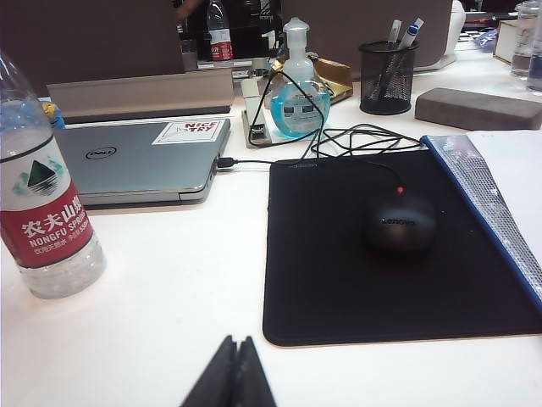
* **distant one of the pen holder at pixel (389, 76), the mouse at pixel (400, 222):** the pen holder
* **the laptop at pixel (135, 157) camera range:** 503 mm
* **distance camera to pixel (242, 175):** 482 mm
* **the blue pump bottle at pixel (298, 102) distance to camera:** 539 mm
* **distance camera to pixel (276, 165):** 492 mm
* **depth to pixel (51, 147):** 284 mm
